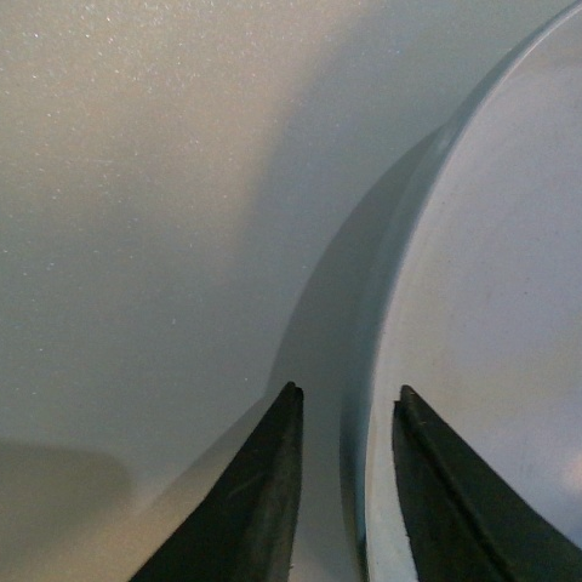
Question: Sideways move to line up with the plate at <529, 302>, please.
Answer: 5.2 cm right.

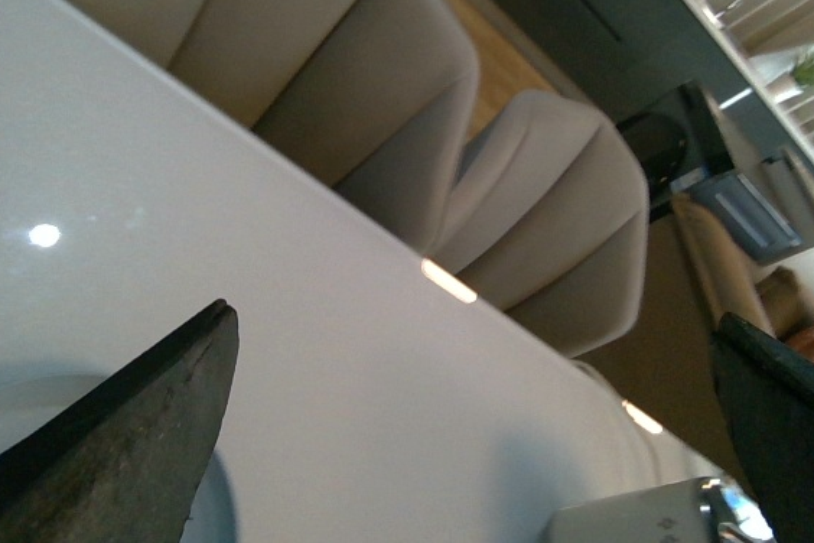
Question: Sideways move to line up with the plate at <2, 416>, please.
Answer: 24.4 cm left.

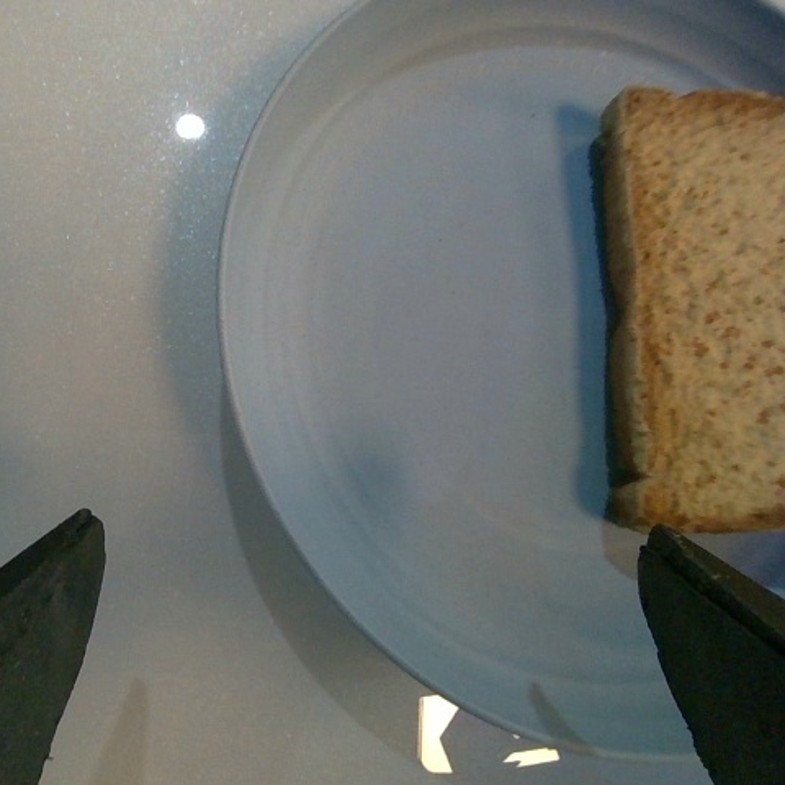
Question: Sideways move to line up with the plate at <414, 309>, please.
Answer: 1.9 cm right.

